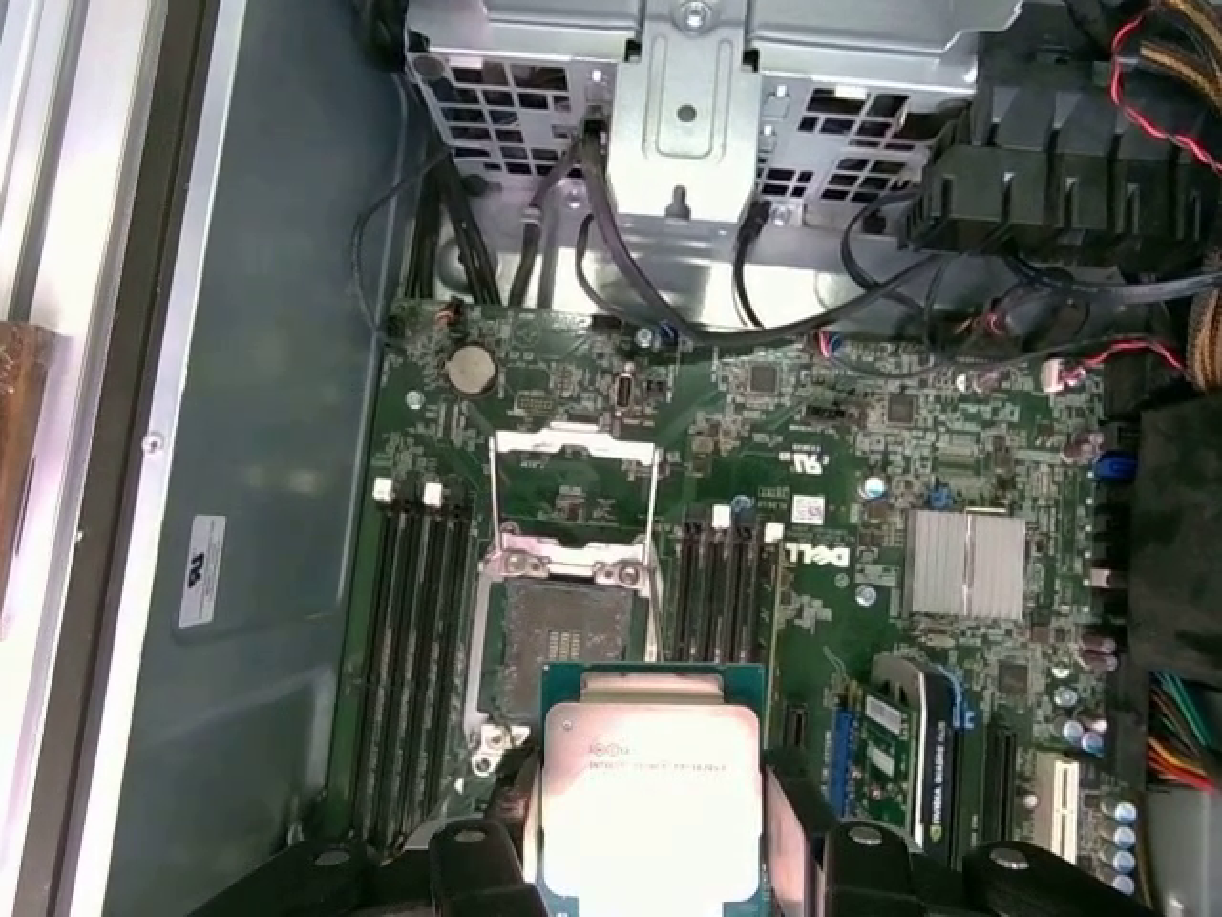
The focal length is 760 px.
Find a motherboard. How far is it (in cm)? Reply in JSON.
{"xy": [596, 488], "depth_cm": 31.6}
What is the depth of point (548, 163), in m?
0.327
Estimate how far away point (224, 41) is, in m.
0.179
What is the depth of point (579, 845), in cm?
14.6
